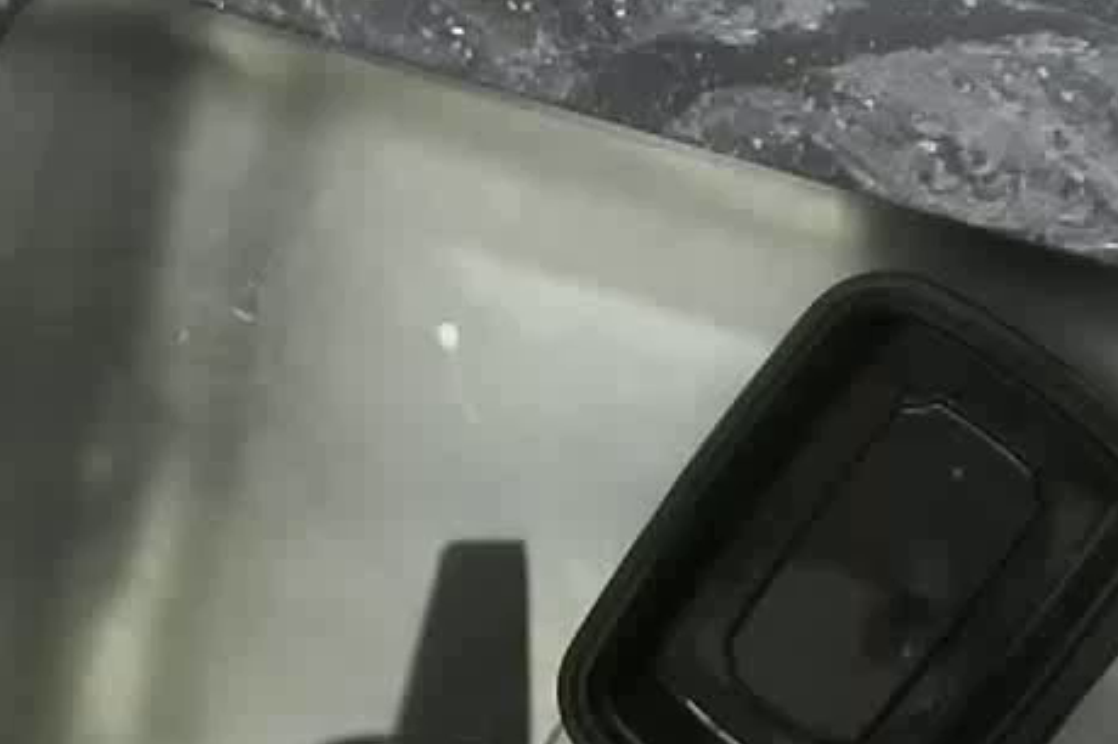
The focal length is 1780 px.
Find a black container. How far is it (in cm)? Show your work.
Pixel: (890, 577)
Opposite edges: (688, 465), (1052, 738)
Size in pixels = √((1052 - 688)² + (738 - 465)²) = 455 px
Actual size ≈ 16.3 cm
Depth = focal length · actual size / size in pixels = 1780 · 16.3 / 455 = 63.8 cm
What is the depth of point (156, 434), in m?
0.744
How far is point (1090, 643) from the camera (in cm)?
64.3
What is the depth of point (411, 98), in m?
0.686
